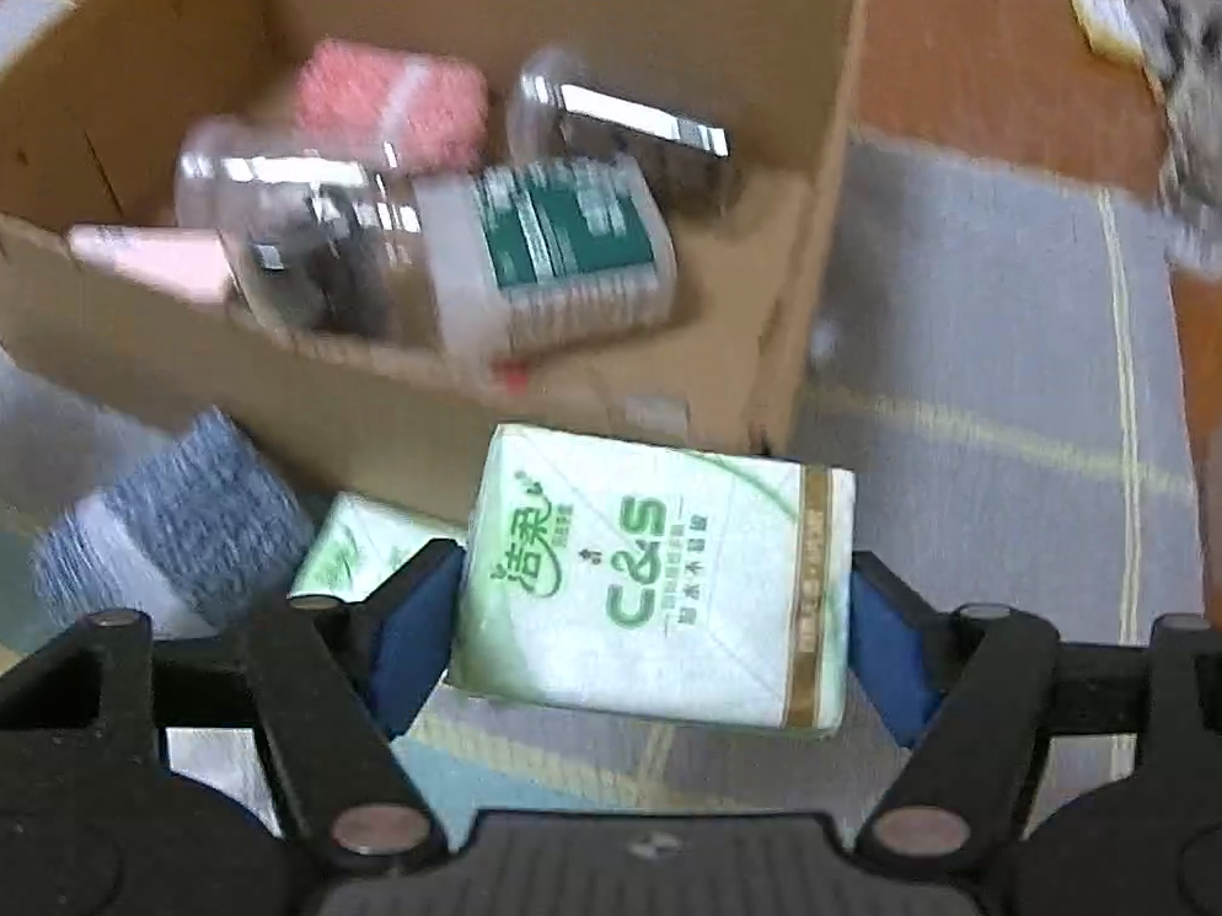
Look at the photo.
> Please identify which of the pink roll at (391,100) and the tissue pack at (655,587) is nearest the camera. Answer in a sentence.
Comparing the pink roll at (391,100) with the tissue pack at (655,587), the nearer to the camera is the tissue pack.
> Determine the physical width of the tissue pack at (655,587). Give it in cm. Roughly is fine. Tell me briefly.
The tissue pack at (655,587) measures 4 centimetres across.
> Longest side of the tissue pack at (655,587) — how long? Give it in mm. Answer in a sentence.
In real life, the tissue pack at (655,587) is about 53 millimetres long.
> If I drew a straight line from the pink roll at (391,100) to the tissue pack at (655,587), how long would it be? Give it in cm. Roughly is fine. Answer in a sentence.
The segment joining the pink roll at (391,100) and the tissue pack at (655,587) has a length of 30 centimetres.
